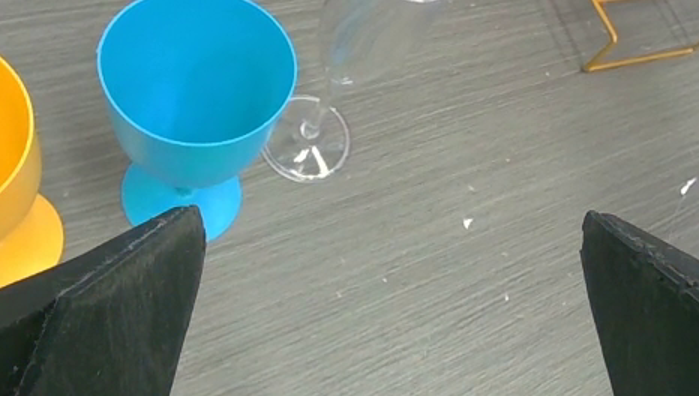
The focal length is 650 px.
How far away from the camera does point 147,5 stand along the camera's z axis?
0.972ft

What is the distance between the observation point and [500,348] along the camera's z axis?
0.464m

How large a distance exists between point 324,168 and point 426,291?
0.373ft

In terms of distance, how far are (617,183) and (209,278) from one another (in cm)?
34.8

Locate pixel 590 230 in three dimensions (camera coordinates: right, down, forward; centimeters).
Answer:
(5.4, 0.7, 14.1)

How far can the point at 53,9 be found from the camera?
0.452 meters

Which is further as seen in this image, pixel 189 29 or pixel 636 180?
pixel 636 180

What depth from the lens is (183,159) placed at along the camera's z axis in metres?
0.287

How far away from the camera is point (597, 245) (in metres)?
0.135

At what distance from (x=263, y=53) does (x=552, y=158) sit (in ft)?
0.993

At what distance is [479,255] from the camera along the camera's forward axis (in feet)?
1.584

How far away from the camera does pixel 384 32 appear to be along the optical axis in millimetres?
304

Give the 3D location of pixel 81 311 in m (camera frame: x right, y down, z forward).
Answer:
(-0.038, 0.016, 0.098)

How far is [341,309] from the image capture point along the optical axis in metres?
0.441

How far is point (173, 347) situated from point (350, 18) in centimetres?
20.7

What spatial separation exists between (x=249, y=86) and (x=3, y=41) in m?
0.202

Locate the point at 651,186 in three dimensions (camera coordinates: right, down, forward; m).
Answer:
(0.268, -0.010, 0.554)

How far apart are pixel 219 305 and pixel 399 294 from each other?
4.78 inches

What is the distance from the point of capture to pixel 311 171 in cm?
46.7

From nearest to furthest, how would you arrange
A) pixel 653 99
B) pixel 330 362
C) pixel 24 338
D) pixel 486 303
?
pixel 24 338 → pixel 330 362 → pixel 486 303 → pixel 653 99

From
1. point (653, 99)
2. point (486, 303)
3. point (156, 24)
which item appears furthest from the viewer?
point (653, 99)

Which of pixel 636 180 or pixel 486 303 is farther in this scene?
pixel 636 180

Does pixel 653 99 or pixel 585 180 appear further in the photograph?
pixel 653 99
